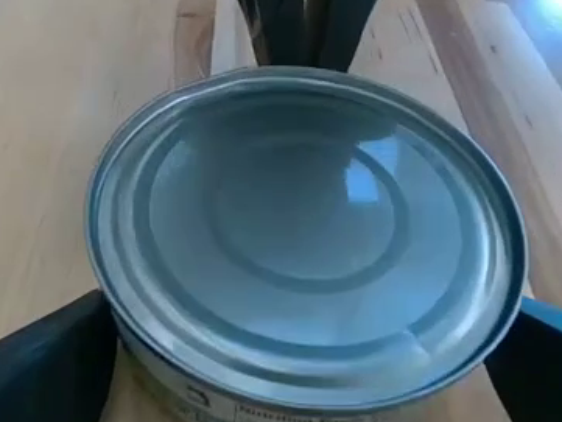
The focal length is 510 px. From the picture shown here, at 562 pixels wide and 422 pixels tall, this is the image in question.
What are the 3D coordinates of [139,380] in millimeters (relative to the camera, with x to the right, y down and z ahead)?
(-30, 36, 106)

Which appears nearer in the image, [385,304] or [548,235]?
[385,304]

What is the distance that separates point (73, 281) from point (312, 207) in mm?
67

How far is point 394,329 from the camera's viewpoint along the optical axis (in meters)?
0.080

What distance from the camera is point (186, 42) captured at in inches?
7.87

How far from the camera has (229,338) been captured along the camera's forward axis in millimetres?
77

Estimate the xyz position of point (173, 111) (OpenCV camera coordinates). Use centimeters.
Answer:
(-2.2, -2.0, 10.1)

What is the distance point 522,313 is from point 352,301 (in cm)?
3.3

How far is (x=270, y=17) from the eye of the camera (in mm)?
120

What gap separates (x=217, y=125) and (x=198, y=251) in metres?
0.028

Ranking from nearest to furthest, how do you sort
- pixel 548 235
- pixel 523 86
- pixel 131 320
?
pixel 131 320, pixel 548 235, pixel 523 86

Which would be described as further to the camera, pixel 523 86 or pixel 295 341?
pixel 523 86

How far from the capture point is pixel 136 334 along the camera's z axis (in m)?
0.076

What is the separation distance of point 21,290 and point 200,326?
0.065 metres

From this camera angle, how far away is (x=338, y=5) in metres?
0.121

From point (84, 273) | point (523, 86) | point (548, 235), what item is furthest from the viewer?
point (523, 86)

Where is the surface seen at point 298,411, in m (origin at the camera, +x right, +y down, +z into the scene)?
(0.002, 0.029, 0.073)

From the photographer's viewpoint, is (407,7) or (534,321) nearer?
(534,321)

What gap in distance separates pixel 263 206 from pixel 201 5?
16.0cm

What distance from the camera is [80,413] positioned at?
0.275ft

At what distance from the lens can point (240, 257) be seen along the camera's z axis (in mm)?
86

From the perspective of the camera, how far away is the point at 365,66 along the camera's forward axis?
20.3cm

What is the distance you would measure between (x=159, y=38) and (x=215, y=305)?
0.495ft
